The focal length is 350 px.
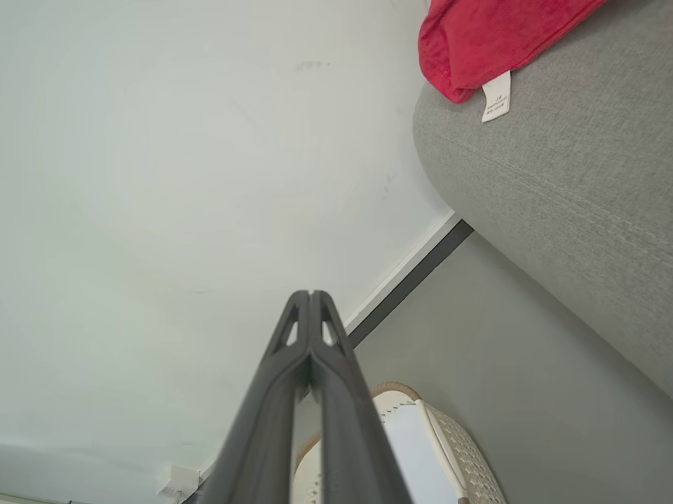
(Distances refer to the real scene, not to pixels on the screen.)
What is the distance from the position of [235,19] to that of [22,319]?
2.102 feet

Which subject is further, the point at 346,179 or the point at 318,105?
the point at 346,179

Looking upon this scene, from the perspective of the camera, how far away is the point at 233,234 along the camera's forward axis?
1.957ft

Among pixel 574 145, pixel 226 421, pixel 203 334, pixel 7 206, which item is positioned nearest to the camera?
pixel 574 145

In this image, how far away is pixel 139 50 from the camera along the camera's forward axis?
0.442 m

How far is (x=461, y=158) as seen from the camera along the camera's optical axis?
0.324 m

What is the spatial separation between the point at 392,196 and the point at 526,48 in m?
0.381

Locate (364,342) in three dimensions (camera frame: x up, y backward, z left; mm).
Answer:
(-208, -778, -64)

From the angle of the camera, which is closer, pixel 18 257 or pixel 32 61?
pixel 32 61

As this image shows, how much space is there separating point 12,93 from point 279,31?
14.41 inches

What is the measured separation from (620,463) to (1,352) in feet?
3.333

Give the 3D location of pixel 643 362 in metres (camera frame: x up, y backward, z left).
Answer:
(-0.070, -0.215, -0.195)

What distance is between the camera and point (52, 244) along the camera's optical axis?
53.2 cm

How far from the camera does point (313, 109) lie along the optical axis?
20.77 inches

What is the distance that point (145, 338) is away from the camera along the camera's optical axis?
66.2 cm

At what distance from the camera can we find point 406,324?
71.4 cm

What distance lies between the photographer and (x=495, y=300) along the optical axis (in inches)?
23.19

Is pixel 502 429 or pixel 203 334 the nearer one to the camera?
pixel 502 429

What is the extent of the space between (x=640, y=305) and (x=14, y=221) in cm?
74.7

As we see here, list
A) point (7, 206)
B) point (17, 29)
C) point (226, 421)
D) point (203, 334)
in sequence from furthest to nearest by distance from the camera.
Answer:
point (226, 421) → point (203, 334) → point (7, 206) → point (17, 29)

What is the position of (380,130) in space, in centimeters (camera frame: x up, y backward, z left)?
(19.4, -56.6, -6.8)

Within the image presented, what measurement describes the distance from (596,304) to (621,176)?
86 millimetres

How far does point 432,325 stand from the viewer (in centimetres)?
66.2
